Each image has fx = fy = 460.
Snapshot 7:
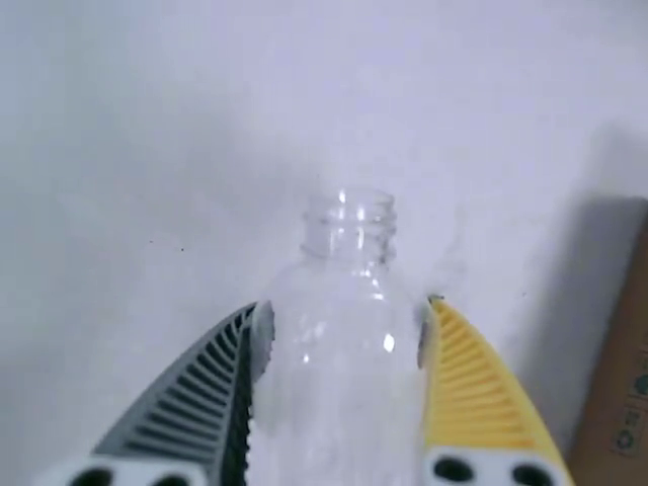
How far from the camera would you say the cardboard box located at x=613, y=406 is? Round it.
7 inches
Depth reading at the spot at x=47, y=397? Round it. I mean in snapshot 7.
7 inches
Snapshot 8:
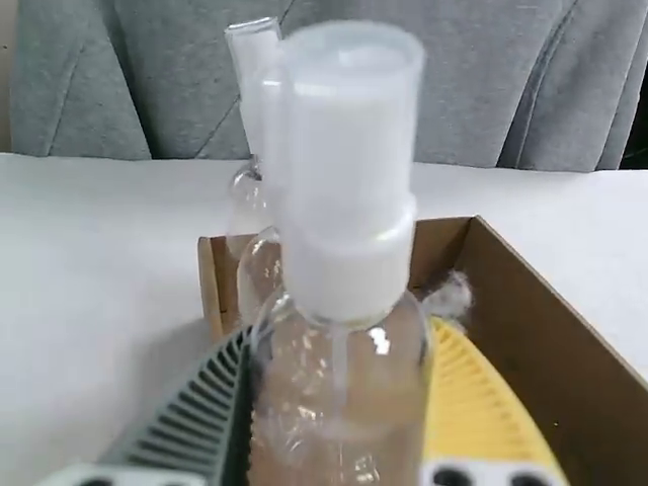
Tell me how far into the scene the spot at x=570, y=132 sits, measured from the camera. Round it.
18 inches
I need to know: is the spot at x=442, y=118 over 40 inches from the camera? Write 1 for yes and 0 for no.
0
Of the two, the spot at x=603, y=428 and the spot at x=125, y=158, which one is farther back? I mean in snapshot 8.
the spot at x=125, y=158
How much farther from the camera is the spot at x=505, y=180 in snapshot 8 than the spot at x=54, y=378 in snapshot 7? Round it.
12 inches
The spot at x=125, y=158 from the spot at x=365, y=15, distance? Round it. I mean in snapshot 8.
10 inches
